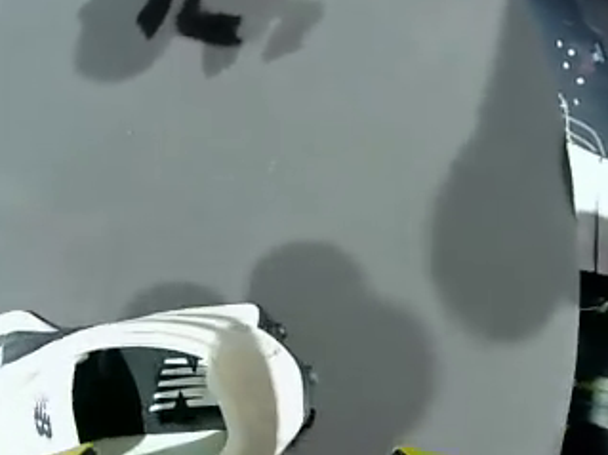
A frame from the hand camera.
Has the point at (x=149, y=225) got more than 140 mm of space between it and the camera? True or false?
true
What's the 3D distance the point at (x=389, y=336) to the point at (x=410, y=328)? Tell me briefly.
Looks like 15 mm.
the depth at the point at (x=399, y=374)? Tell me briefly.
241 mm, roughly.
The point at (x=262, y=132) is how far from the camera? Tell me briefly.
Close to 264 mm.
